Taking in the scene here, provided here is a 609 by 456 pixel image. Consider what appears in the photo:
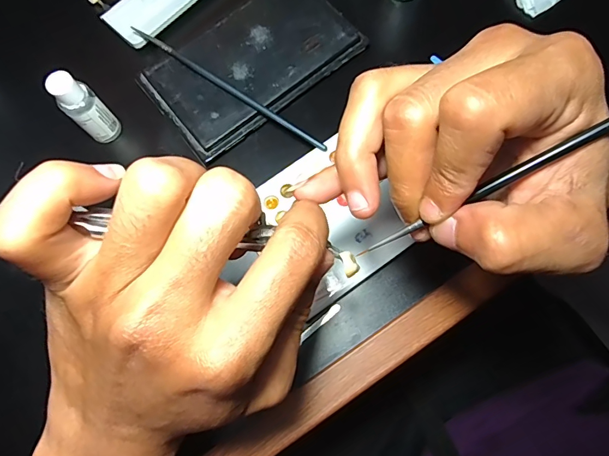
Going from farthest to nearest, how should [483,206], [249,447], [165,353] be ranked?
[249,447] → [483,206] → [165,353]

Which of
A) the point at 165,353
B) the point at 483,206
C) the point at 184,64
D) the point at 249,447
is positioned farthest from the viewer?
the point at 184,64

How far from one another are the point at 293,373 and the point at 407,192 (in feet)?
0.287

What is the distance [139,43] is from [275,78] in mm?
115

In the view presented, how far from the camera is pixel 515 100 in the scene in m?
0.126

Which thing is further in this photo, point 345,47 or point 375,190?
point 345,47

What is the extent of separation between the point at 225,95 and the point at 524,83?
222 millimetres

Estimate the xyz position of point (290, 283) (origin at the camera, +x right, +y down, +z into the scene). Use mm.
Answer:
(-5, 19, 141)

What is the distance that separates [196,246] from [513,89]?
10.7 cm

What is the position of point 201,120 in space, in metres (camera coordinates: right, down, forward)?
(-0.074, -0.077, 0.300)

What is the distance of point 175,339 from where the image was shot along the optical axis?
12.8 centimetres

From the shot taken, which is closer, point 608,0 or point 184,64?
point 184,64

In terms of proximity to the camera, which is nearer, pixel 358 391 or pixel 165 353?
pixel 165 353

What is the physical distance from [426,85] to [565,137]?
2.02 inches

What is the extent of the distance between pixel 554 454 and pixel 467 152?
0.343 m

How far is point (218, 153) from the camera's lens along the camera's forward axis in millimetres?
302

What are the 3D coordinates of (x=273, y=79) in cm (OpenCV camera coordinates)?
(-2.3, -10.8, 30.6)

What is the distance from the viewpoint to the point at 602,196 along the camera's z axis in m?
0.152

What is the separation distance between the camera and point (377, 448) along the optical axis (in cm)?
46.2

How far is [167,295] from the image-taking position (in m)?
0.127

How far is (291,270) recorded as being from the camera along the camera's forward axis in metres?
0.141

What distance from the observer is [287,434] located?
10.04 inches

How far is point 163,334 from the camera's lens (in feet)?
0.414
